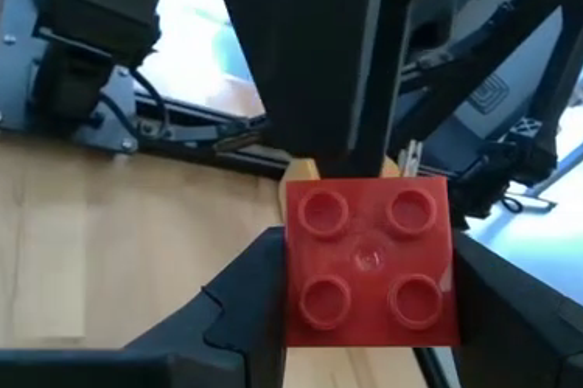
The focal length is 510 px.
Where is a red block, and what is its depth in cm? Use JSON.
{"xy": [370, 295], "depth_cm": 9.4}
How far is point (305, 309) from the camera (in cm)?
9.3
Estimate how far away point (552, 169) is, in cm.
75.4
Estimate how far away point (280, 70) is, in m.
0.089
